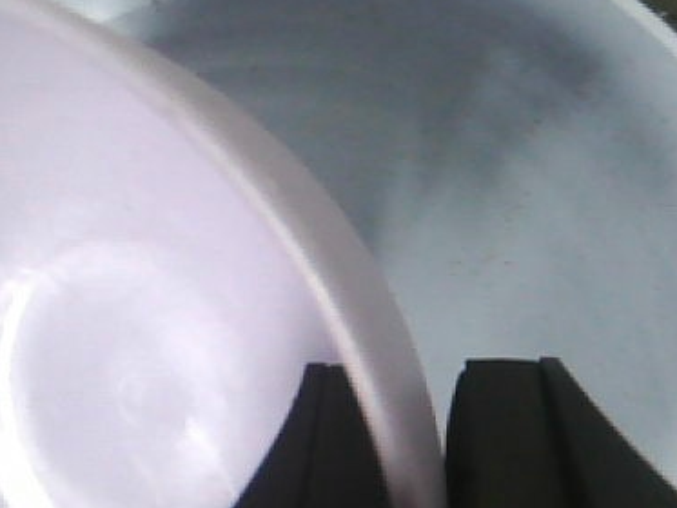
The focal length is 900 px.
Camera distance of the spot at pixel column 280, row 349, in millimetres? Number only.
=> 142
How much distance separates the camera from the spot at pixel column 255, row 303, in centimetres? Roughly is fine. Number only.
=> 14
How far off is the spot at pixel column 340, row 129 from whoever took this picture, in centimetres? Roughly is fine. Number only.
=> 18
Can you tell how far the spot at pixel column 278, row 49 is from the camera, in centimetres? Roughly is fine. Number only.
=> 18
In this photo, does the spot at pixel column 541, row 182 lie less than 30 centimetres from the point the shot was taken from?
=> Yep.
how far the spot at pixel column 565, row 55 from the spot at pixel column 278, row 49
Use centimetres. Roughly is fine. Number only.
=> 6
